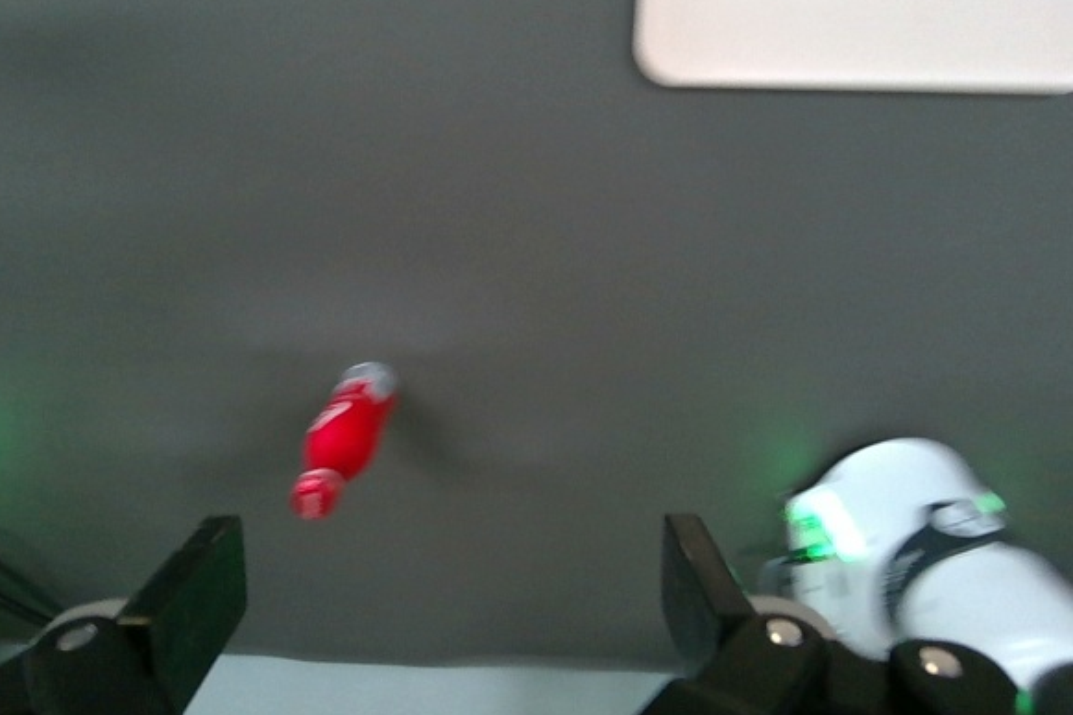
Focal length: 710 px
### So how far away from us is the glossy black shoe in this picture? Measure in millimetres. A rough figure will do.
glossy black shoe not visible

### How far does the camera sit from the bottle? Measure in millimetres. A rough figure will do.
543 millimeters

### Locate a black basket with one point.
no black basket visible

